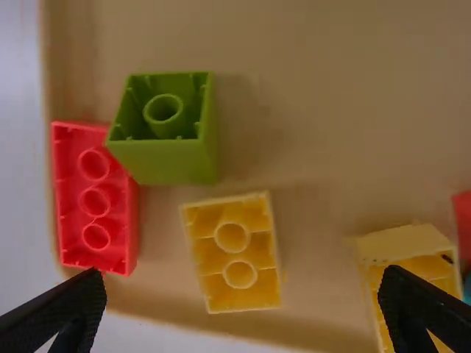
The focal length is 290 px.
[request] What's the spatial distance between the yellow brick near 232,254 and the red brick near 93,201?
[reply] It comes to 6.6 cm.
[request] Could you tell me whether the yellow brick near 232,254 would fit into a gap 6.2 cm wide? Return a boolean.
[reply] True
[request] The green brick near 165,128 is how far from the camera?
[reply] That's 9.8 cm.
